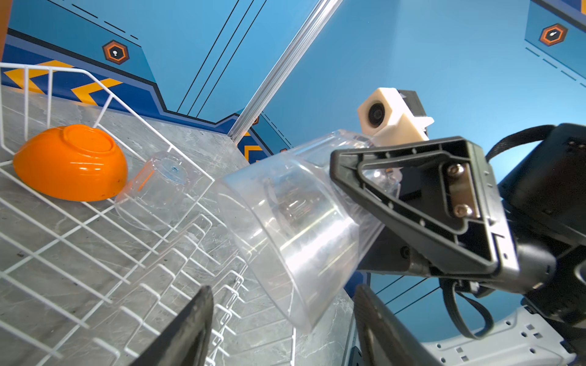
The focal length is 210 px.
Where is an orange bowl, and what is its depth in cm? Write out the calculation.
Pixel: (70, 163)
Edges: (70, 125), (70, 200)
Span in the image = 200 - 125 = 75 px
Real span ≈ 9.4 cm
Depth = focal length · real span / span in the image = 210 · 9.4 / 75 = 26.3 cm
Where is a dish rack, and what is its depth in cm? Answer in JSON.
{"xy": [98, 280], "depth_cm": 25.5}
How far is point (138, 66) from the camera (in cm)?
47.5
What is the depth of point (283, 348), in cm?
36.8
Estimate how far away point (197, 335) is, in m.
0.075
